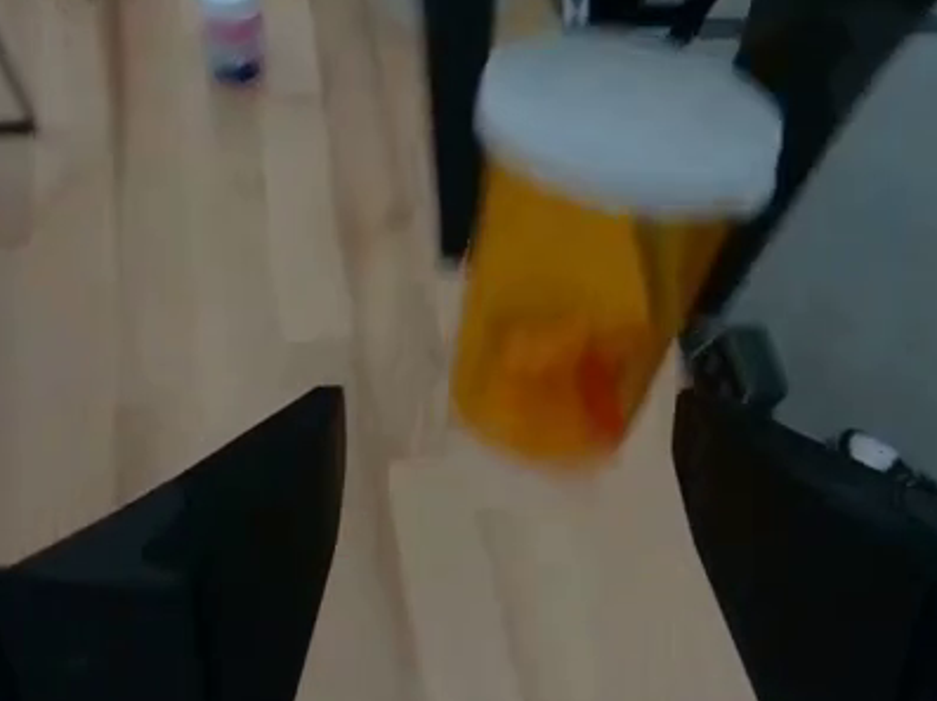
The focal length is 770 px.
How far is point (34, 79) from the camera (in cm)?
50.7
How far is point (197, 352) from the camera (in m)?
0.436
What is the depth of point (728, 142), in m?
0.108
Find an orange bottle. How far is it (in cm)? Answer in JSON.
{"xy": [579, 256], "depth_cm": 11.1}
